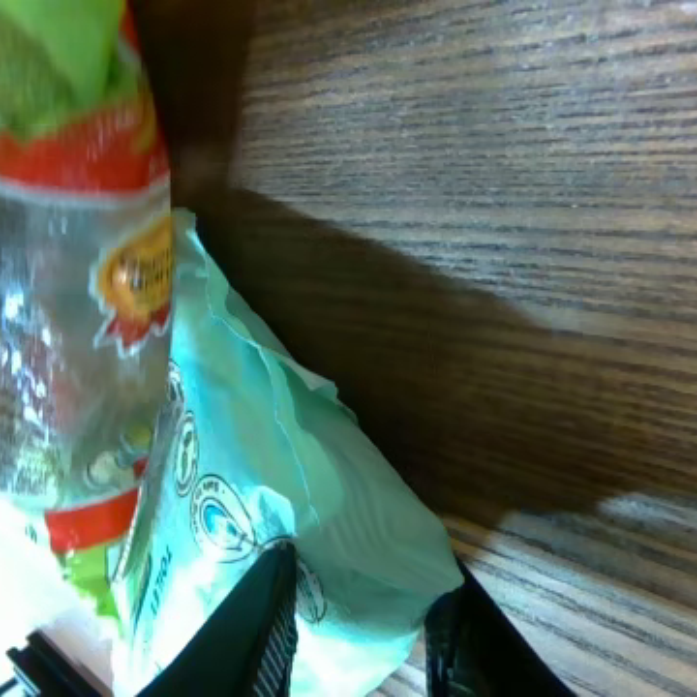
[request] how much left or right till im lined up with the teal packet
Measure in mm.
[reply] left 12 mm
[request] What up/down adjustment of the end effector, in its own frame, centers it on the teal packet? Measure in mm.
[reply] up 15 mm
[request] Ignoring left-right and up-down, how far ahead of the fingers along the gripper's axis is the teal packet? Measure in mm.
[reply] 6 mm
